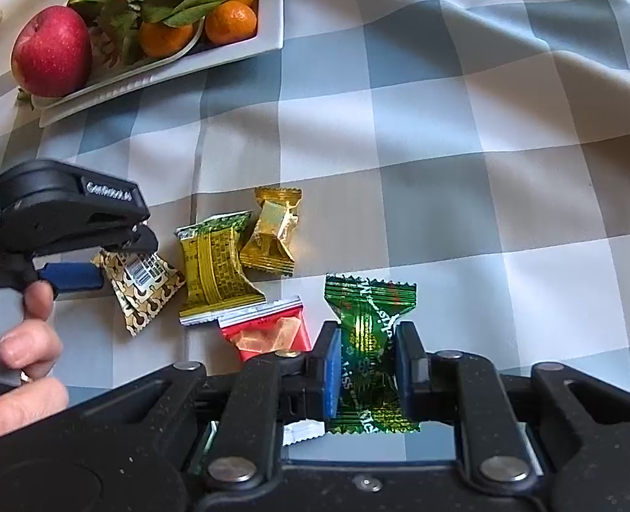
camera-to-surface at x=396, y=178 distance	10.9 inches
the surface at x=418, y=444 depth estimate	9.0 inches
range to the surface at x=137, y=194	8.7 inches
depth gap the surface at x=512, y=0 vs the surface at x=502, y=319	1.7 inches
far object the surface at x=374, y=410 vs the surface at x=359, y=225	The surface at x=359, y=225
